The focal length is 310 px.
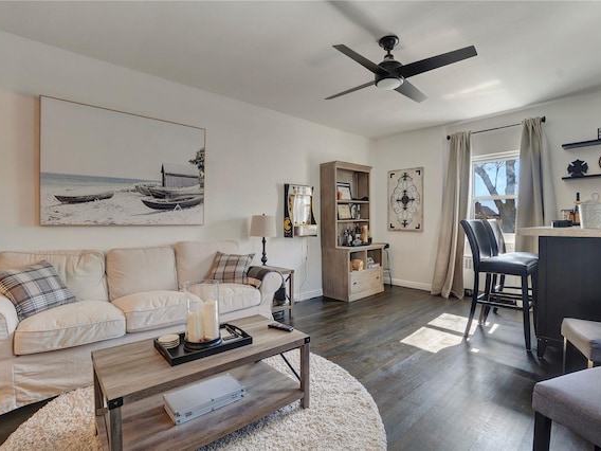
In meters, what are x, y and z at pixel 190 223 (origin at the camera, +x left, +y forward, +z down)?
(1.18, 3.37, -0.02)

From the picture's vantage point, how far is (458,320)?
338cm

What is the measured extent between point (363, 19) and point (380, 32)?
221 mm

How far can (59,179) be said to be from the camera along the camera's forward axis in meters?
2.66

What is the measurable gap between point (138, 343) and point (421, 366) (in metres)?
1.97

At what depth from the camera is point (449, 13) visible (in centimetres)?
214

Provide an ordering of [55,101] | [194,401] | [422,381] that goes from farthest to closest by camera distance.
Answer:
[55,101] > [422,381] > [194,401]

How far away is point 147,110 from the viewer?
316cm

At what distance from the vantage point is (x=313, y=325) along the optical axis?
329 cm

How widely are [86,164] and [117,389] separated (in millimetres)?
2266

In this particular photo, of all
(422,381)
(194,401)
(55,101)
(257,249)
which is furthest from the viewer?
(257,249)

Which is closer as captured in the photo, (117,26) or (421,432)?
(421,432)

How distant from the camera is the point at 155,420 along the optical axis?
1.54 metres

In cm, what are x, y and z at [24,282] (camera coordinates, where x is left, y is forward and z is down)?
(188, 216, 39)

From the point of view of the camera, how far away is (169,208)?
3.24 m

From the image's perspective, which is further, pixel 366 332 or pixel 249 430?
pixel 366 332

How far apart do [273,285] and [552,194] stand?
3592 millimetres

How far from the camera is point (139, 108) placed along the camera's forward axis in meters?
3.10

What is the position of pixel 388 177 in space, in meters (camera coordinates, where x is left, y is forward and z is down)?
(-1.57, 5.40, -0.85)

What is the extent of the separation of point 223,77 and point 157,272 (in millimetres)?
2051

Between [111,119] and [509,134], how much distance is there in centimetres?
478

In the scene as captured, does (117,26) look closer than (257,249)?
Yes

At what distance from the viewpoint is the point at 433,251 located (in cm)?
482
